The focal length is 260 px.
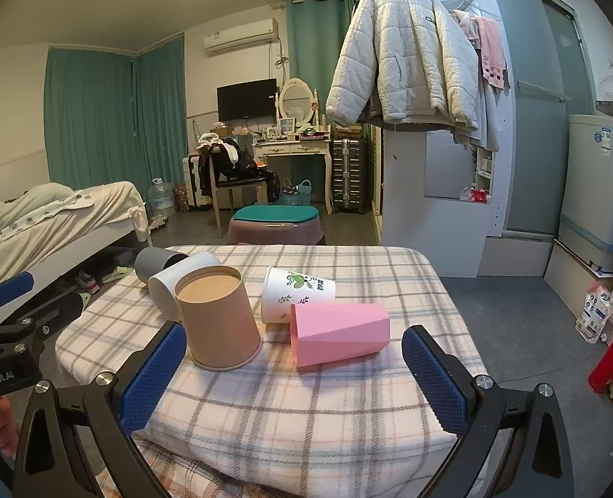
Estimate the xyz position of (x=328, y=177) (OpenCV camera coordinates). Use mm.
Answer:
(205, -657, 2333)

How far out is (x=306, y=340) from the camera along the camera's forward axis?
21.9 centimetres

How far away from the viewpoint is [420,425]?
17.0cm

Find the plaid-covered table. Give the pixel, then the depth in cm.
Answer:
(317, 409), 19.9 cm

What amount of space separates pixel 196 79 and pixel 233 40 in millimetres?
737

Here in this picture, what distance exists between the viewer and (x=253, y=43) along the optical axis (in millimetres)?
2241

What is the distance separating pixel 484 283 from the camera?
1.223 metres

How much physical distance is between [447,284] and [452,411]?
1410 mm

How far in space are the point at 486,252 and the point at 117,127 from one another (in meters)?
4.233

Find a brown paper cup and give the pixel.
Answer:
(221, 320)

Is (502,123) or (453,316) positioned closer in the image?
(453,316)

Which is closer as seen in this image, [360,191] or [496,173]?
[496,173]

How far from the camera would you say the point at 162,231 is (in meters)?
2.258

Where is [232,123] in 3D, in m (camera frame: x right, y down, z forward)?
(-0.853, -1.463, 2.680)

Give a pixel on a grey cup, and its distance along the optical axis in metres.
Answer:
(152, 262), 0.357 metres

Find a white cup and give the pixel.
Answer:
(173, 280)

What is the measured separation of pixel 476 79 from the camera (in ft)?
2.376

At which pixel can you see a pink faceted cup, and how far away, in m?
(339, 333), 0.228 m

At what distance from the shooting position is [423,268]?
16.64 inches

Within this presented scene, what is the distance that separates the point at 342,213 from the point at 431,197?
1342 mm

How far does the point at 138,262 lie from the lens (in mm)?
374
